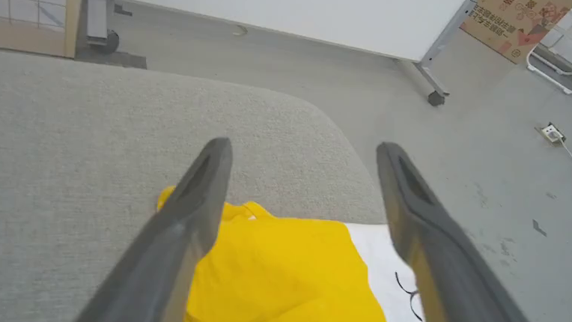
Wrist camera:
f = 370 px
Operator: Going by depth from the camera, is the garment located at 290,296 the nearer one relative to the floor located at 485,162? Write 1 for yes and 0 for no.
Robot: 1
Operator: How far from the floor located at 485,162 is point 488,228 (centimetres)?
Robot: 32.3 centimetres.
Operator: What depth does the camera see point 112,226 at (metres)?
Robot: 0.243 metres.
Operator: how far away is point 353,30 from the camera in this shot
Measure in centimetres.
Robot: 120.4 centimetres.
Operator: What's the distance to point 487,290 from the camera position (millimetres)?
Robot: 67 millimetres.
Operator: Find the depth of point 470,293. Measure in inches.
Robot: 2.6 inches.
